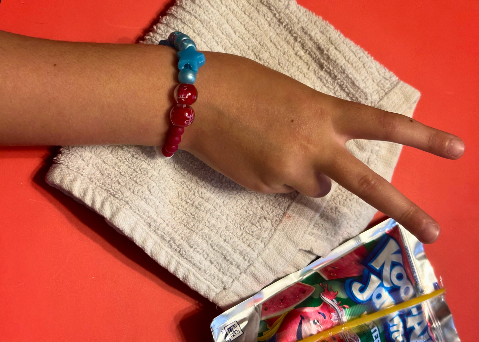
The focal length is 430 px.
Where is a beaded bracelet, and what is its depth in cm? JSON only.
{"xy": [182, 89], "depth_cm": 23.0}
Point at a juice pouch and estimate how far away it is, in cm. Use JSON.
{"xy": [346, 295], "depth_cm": 27.9}
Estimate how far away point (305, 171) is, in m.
0.253
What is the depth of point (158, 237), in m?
0.269
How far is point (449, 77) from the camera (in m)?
0.328
